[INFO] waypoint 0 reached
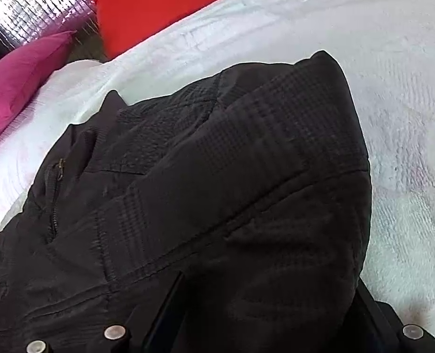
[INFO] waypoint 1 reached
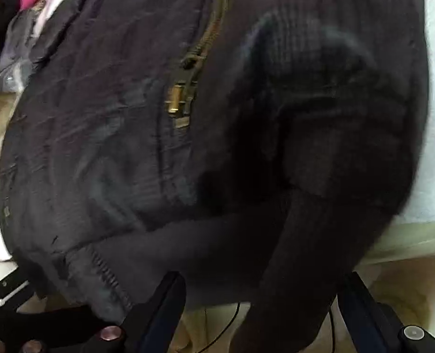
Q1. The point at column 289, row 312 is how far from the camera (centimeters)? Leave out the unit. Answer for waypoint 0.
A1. 8.7

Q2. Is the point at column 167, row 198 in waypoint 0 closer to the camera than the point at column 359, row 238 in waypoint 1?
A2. no

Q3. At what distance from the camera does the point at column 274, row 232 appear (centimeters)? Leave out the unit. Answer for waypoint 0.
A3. 10.1

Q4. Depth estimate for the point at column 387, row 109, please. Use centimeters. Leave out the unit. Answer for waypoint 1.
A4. 7.2

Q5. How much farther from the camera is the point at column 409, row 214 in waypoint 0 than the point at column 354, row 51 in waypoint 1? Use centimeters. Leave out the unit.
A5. 4.1

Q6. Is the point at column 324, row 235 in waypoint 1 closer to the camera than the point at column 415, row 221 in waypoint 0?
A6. yes

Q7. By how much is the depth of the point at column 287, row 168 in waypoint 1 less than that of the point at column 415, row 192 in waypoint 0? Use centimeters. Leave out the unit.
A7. 2.5

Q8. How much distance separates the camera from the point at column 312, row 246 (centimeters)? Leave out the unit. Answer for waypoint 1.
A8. 8.3

